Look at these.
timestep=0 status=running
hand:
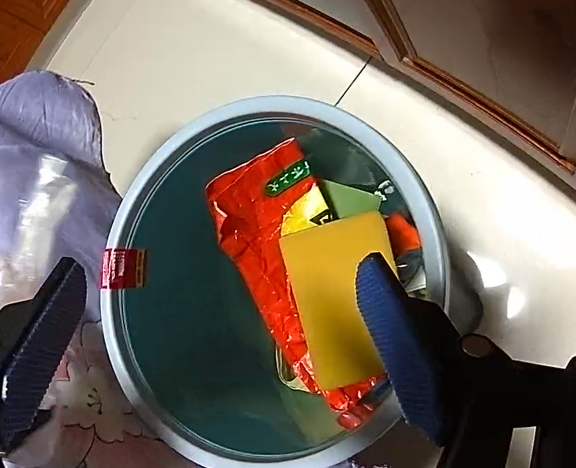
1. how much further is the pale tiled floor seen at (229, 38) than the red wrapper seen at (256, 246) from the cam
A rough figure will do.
57 centimeters
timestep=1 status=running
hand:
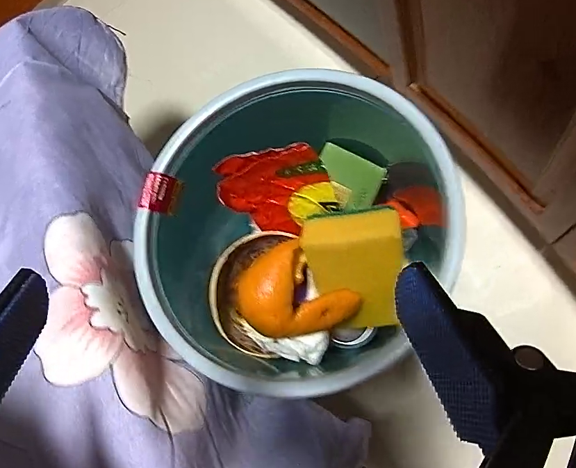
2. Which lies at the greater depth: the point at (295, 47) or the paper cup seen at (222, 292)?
the point at (295, 47)
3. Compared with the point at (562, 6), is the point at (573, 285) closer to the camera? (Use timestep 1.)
no
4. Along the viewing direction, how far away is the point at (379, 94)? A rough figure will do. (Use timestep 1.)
28 centimeters
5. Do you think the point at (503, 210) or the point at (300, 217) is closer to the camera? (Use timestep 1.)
the point at (300, 217)
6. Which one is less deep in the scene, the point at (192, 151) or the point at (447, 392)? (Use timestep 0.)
the point at (447, 392)
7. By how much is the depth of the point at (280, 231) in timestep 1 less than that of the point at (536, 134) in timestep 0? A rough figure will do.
7 centimeters
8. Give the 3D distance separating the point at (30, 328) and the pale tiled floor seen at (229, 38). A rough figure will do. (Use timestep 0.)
91 centimeters
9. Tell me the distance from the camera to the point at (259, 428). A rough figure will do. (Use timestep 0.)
28 centimeters
